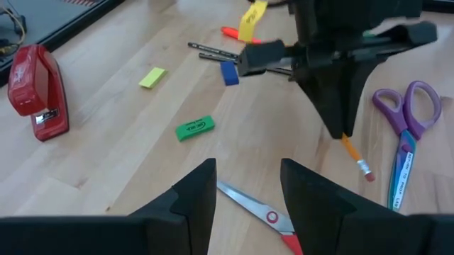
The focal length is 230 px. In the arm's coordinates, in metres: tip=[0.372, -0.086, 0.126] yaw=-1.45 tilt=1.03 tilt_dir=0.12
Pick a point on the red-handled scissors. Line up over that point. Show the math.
Red-handled scissors: pixel (267, 213)
Where the gripper would land: (241, 240)
Offset right in the picture: about 0.026 m
Offset up in the picture: about 0.022 m
Picture right, in the arm's axes = (cos(yaw), sin(yaw)) = (cos(-1.45), sin(-1.45)) = (0.121, -0.993)
Picture up, in the arm's axes = (-sin(yaw), cos(yaw)) = (0.993, 0.121)
Move = offset right * picture right + offset up * picture up = 0.026 * (0.121, -0.993) + 0.022 * (0.993, 0.121) = (0.025, -0.023) m
New position = tip + move = (0.372, -0.086) + (0.025, -0.023) = (0.397, -0.109) m
Distance to move = sqrt(0.025^2 + (-0.023)^2) = 0.034 m
Lined up to begin with (within 0.02 m)? 0.034 >= 0.02, so no
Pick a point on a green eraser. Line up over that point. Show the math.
Green eraser: pixel (199, 126)
Where the gripper would land: (241, 240)
Offset right in the picture: about -0.047 m
Offset up in the picture: about 0.132 m
Picture right, in the arm's axes = (cos(yaw), sin(yaw)) = (cos(-1.45), sin(-1.45)) = (0.121, -0.993)
Picture up, in the arm's axes = (-sin(yaw), cos(yaw)) = (0.993, 0.121)
Move = offset right * picture right + offset up * picture up = -0.047 * (0.121, -0.993) + 0.132 * (0.993, 0.121) = (0.125, 0.063) m
New position = tip + move = (0.372, -0.086) + (0.125, 0.063) = (0.497, -0.023) m
Distance to move = sqrt(0.125^2 + 0.063^2) = 0.140 m
Lined up to begin with (within 0.02 m)? 0.140 >= 0.02, so no
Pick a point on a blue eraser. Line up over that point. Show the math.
Blue eraser: pixel (228, 66)
Where the gripper would land: (241, 240)
Offset right in the picture: about -0.012 m
Offset up in the picture: about 0.250 m
Picture right, in the arm's axes = (cos(yaw), sin(yaw)) = (cos(-1.45), sin(-1.45)) = (0.121, -0.993)
Picture up, in the arm's axes = (-sin(yaw), cos(yaw)) = (0.993, 0.121)
Move = offset right * picture right + offset up * picture up = -0.012 * (0.121, -0.993) + 0.250 * (0.993, 0.121) = (0.247, 0.042) m
New position = tip + move = (0.372, -0.086) + (0.247, 0.042) = (0.619, -0.044) m
Distance to move = sqrt(0.247^2 + 0.042^2) = 0.251 m
Lined up to begin with (within 0.02 m)? 0.251 >= 0.02, so no
